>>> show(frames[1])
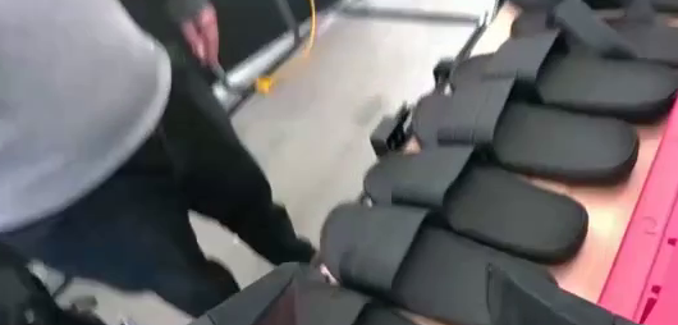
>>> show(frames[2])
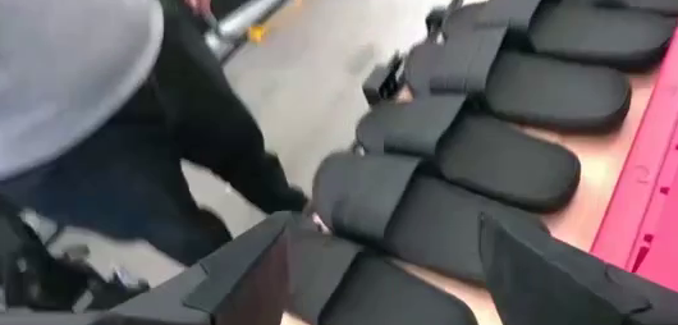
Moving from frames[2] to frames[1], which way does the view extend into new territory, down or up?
up

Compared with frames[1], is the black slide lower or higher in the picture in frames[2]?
higher

